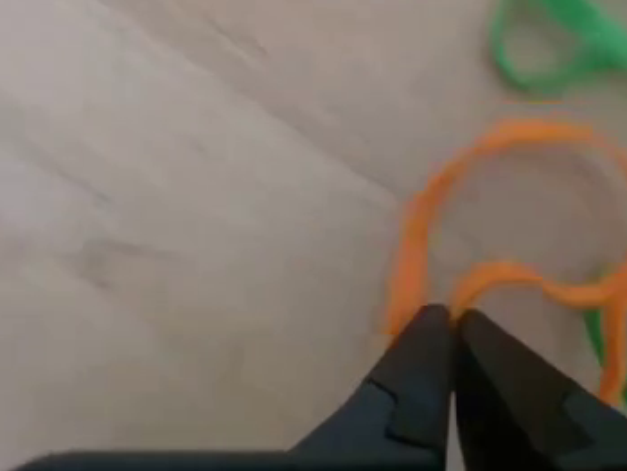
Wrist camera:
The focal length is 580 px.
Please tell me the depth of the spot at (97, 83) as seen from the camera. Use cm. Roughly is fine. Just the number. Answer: 12
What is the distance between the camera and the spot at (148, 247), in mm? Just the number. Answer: 120
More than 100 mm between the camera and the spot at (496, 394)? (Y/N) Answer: N
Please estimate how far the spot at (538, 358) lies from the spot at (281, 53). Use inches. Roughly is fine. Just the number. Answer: 3
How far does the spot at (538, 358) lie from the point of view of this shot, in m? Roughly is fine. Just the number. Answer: 0.08
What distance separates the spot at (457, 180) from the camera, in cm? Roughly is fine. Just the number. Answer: 11
